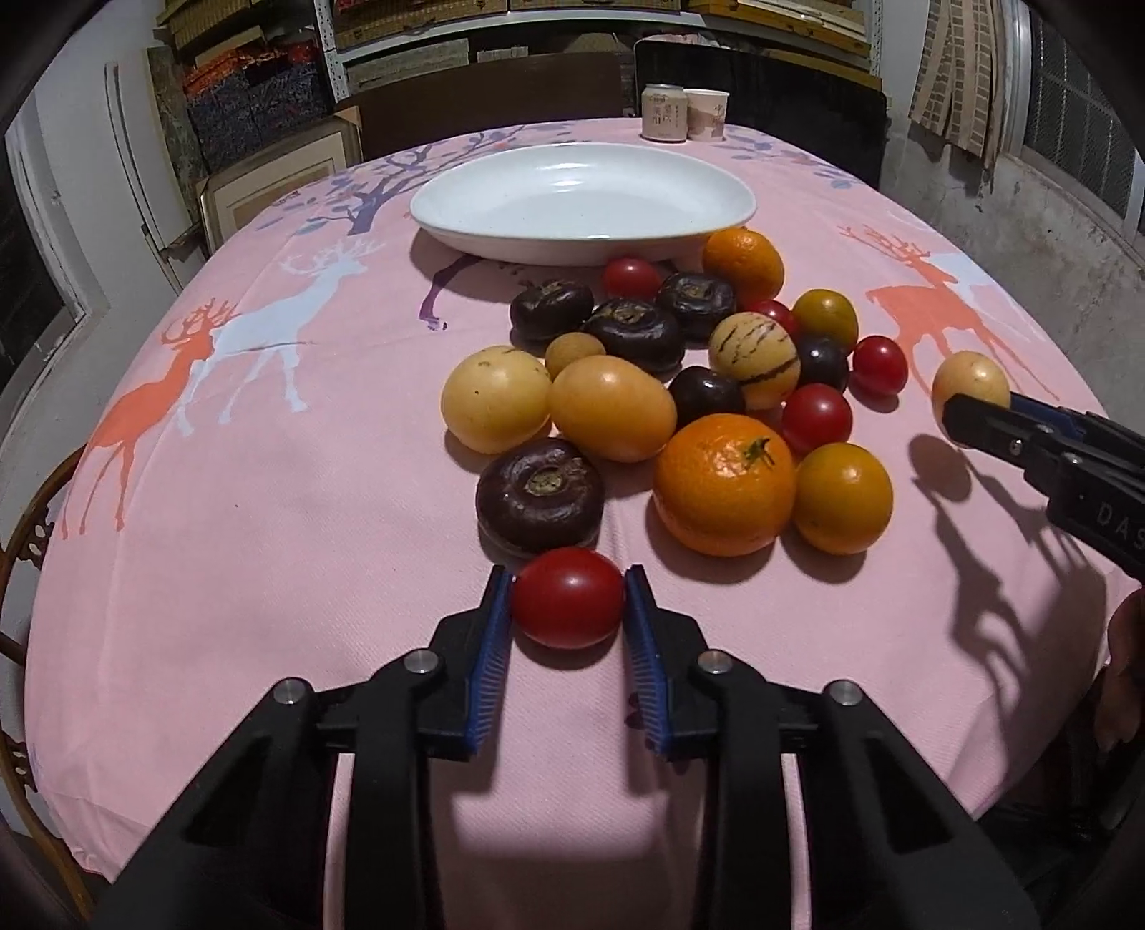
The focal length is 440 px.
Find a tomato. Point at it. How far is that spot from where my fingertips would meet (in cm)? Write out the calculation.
Where the fingertips would meet: pixel (565, 586), depth: about 13.1 cm
Tomato: pixel (566, 601), depth: about 10.8 cm
Ahead = object depth - fingertip depth = 10.8 - 13.1 = -2.3 cm
Right of the fingertips: about 0.0 cm
Down from the fingertips: about -0.2 cm
Total distance = sqrt(ahead^2 + right^2 + down^2) = sqrt((-2.3)^2 + 0.0^2 + (-0.2)^2) = 2.3 cm
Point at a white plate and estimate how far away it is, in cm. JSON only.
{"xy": [574, 202], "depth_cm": 31.2}
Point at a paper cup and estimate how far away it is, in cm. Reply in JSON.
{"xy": [705, 104], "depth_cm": 44.2}
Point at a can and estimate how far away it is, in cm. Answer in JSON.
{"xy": [662, 101], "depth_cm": 43.5}
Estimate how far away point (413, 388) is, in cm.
19.6
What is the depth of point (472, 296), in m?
0.243
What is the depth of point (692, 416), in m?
0.153
